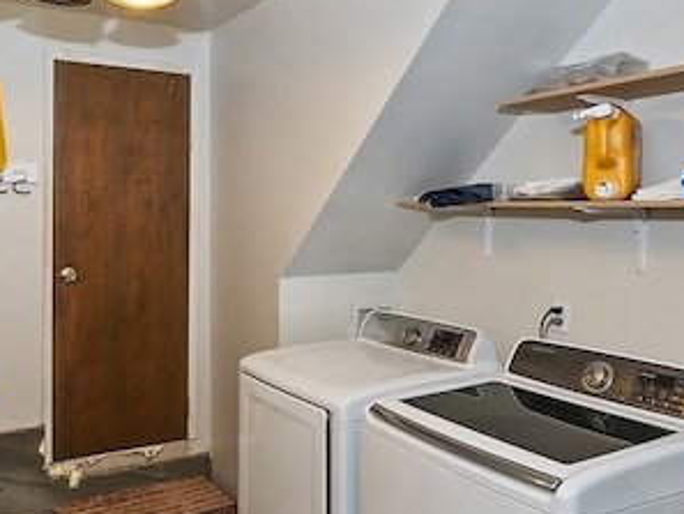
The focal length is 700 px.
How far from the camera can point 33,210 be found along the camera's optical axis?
3.04m

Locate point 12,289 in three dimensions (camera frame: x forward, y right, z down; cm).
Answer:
(301, -149, 15)

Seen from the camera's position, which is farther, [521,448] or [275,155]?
[275,155]

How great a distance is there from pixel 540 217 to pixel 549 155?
0.72ft

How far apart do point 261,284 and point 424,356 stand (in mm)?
917

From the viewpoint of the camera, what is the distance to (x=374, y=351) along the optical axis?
2582mm

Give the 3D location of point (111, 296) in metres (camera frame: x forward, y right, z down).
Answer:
(3.25, -1.11, 0.19)

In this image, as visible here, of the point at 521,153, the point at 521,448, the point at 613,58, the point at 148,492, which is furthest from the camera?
the point at 148,492

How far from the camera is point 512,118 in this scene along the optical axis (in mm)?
2674

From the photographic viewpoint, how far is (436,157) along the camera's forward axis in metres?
2.71

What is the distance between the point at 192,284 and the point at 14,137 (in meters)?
1.09

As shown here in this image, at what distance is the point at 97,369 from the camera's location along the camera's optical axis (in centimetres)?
322

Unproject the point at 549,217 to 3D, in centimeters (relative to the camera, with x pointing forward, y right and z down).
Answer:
(253, 72, -13)

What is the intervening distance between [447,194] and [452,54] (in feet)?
1.72

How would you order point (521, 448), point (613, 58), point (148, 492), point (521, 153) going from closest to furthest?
point (521, 448)
point (613, 58)
point (521, 153)
point (148, 492)

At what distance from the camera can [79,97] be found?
3.14 meters

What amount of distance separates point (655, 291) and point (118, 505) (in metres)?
2.31

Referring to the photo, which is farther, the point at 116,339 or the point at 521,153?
the point at 116,339

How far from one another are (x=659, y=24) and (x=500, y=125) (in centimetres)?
62

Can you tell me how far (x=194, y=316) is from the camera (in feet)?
11.5

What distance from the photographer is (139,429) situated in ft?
10.9

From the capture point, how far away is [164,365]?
341cm

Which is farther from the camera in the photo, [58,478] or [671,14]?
[58,478]
